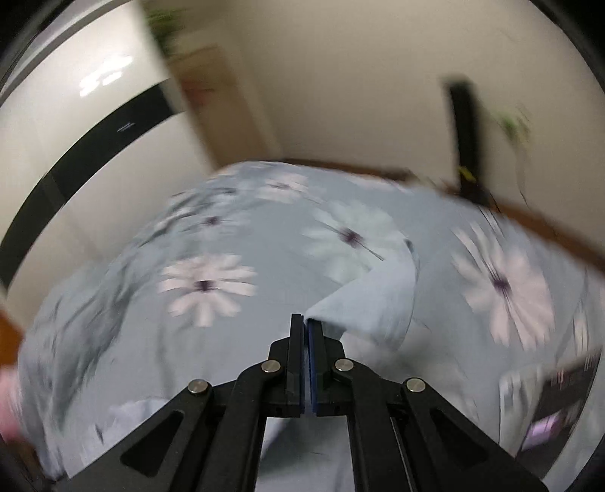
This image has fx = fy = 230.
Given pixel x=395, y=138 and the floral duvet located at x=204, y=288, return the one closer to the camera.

The floral duvet located at x=204, y=288, I think.

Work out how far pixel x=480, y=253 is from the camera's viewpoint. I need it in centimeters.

I'd estimate 27.5 cm.

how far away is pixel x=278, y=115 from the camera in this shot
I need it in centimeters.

About 228.0 cm from the camera.

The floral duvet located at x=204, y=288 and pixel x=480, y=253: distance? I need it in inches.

approx 20.2 in

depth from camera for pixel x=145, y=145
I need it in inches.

About 43.6 in.

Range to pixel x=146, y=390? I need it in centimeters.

28.2 cm.

